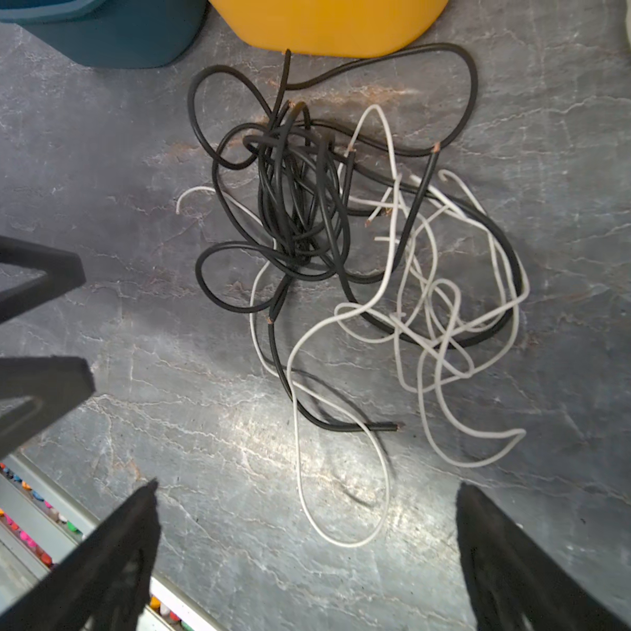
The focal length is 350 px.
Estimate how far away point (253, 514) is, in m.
0.201
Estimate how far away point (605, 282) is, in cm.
15.2
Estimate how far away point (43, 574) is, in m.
0.260
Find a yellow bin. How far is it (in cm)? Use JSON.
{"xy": [313, 27], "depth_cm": 18.0}
